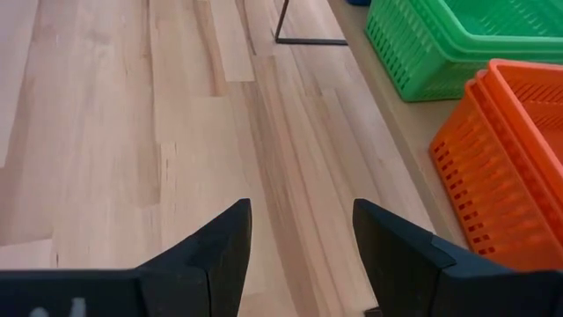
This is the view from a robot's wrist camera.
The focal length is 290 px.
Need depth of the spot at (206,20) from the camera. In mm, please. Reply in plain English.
Measured from the camera, the spot at (206,20) is 439 mm away.
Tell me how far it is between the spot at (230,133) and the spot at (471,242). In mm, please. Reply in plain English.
From the spot at (230,133) to the spot at (471,242) it is 265 mm.
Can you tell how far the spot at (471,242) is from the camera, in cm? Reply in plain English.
Relative to the camera, the spot at (471,242) sits at a depth of 17.7 cm.
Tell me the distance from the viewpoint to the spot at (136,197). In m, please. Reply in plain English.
Measured from the camera, the spot at (136,197) is 0.289 m away.
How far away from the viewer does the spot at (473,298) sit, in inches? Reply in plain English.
The spot at (473,298) is at a depth of 2.0 in.
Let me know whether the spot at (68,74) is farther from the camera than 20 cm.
yes
